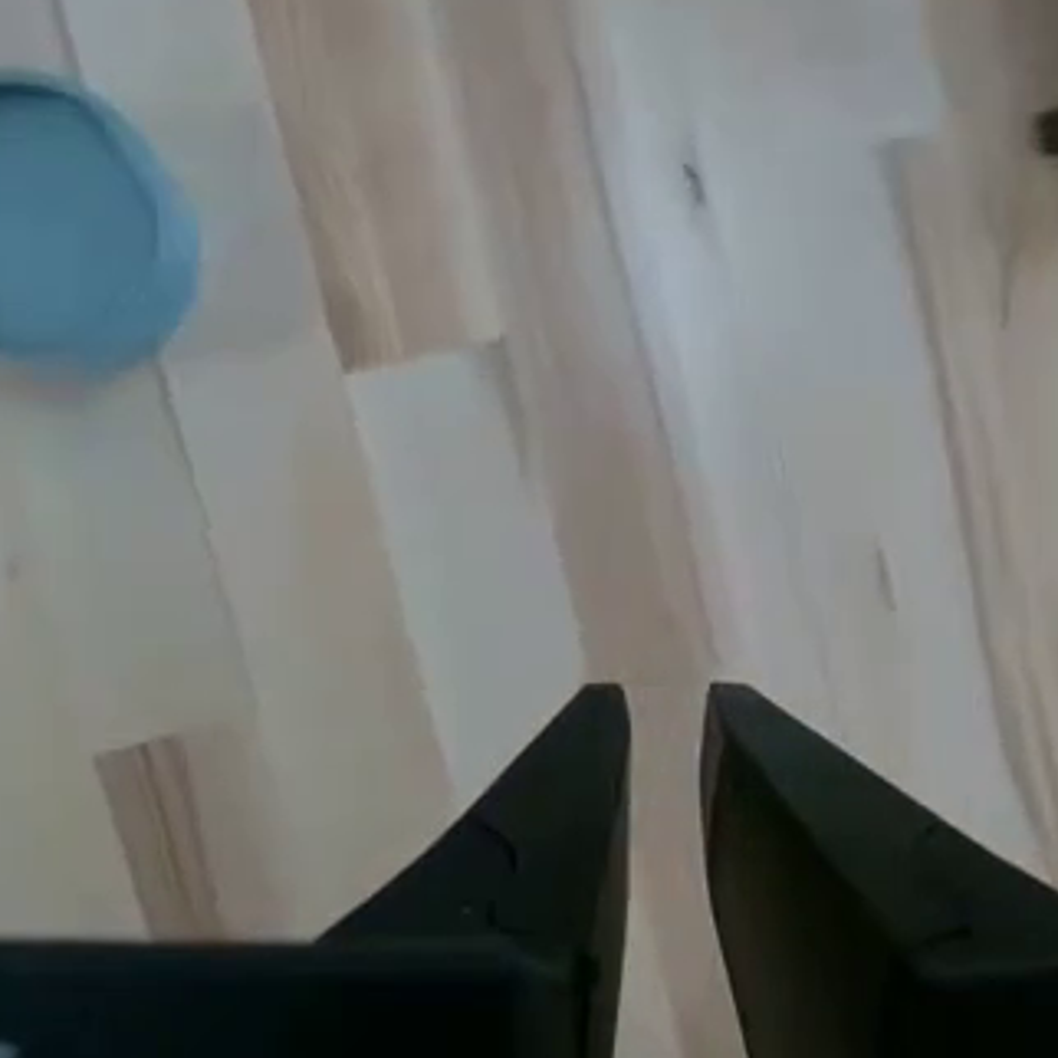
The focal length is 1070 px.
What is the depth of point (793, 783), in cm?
8.1
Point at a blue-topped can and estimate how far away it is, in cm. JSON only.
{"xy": [27, 218], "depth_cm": 24.2}
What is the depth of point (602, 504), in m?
0.288
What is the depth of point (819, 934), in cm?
7.0
